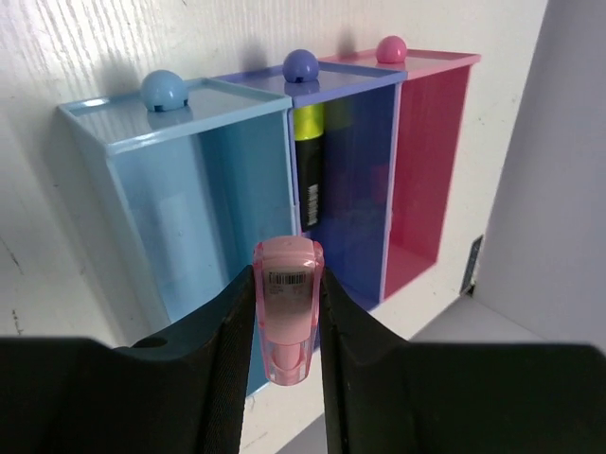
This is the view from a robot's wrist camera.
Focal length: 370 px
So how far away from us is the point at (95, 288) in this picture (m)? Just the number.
0.207

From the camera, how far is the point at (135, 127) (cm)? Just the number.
12.6

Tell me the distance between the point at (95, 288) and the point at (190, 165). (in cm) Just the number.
8.7

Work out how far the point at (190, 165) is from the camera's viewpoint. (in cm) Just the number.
21.1

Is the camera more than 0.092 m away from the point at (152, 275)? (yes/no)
yes

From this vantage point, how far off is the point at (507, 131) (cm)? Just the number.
47.9

